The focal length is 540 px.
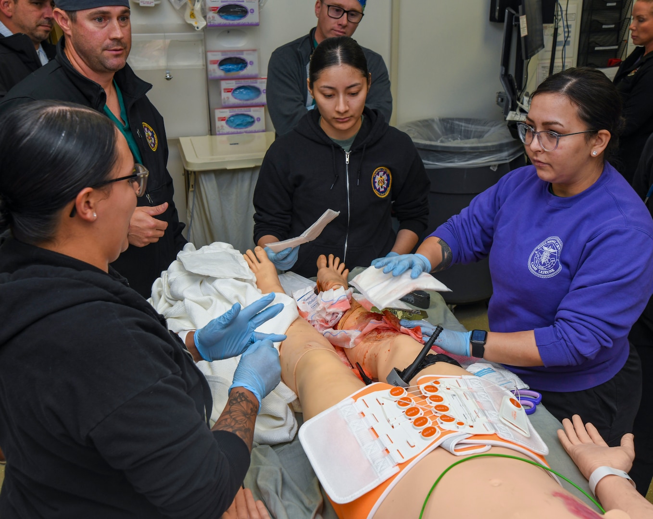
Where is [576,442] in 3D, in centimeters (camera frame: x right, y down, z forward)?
(60, 44, 128)

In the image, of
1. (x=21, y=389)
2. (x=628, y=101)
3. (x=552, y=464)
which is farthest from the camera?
(x=628, y=101)

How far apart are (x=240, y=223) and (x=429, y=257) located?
6.03ft

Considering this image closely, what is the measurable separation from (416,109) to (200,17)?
5.17 ft

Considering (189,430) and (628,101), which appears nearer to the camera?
(189,430)

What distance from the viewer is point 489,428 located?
111cm

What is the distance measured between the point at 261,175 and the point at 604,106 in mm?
1304

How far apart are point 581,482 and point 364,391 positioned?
20.8 inches

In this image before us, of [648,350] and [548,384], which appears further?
[648,350]

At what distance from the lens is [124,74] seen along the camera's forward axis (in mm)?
2078

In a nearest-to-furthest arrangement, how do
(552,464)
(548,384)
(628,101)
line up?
(552,464) → (548,384) → (628,101)

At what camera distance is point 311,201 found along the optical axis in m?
2.21

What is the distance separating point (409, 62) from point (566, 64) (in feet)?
3.47

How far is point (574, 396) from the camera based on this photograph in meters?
1.51

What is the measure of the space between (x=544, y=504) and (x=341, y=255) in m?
1.47

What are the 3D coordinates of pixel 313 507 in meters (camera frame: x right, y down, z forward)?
(-0.03, 0.54, 1.17)

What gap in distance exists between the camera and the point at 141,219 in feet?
5.98

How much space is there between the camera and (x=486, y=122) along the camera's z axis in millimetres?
3559

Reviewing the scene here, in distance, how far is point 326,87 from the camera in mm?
2061

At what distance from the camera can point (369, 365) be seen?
1678mm

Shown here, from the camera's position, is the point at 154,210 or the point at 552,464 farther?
the point at 154,210

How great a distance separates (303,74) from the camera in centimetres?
279

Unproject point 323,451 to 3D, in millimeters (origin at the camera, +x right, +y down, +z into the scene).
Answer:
(-7, 409, 1144)
